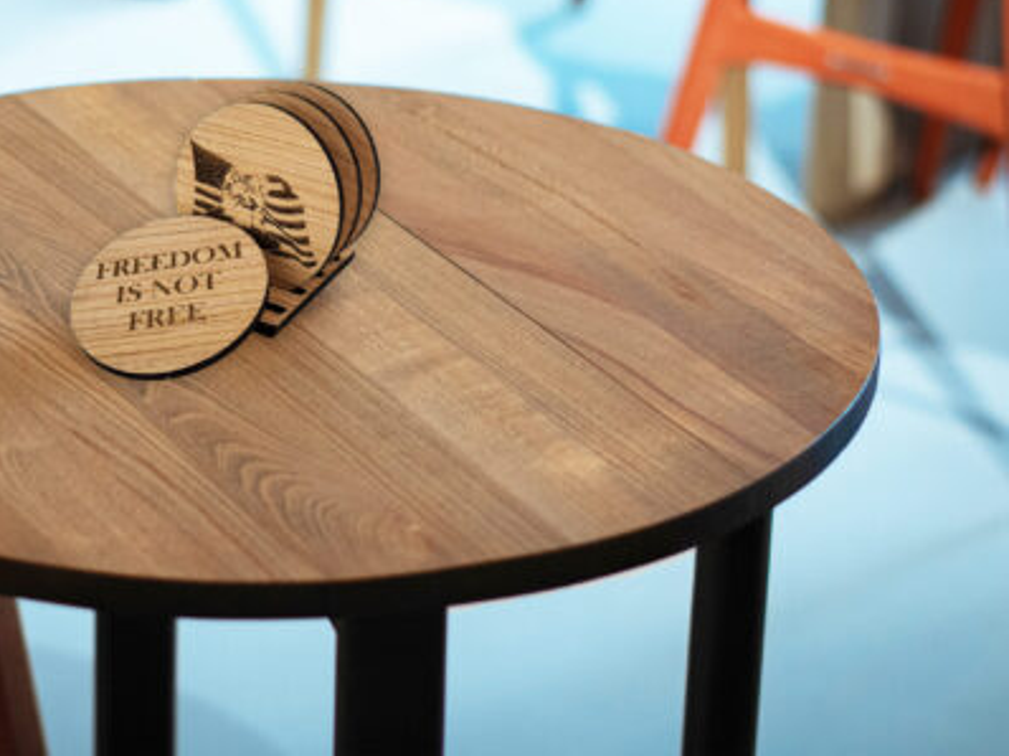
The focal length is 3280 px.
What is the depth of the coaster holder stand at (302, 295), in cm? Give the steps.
Opposite edges: (260, 334), (348, 249)
True size ≈ 6.1 cm
Apparent size = √((348 - 260)² + (334 - 249)²) = 122 px
Depth = focal length × true size / apparent size = 3280 × 6.1 / 122 = 164.0 cm
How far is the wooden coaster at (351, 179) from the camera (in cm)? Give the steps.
Opposite edges: (299, 81), (358, 238)
True size ≈ 8.5 cm
Apparent size = √((358 - 299)² + (238 - 81)²) = 168 px
Depth = focal length × true size / apparent size = 3280 × 8.5 / 168 = 166.0 cm
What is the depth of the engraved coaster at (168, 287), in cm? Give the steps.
Opposite edges: (70, 293), (268, 293)
True size ≈ 9.7 cm
Apparent size = 268 - 70 = 198 px
Depth = focal length × true size / apparent size = 3280 × 9.7 / 198 = 160.7 cm
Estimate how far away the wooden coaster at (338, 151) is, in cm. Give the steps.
Opposite edges: (274, 87), (348, 262)
True size ≈ 9.4 cm
Apparent size = √((348 - 274)² + (262 - 87)²) = 190 px
Depth = focal length × true size / apparent size = 3280 × 9.4 / 190 = 162.3 cm
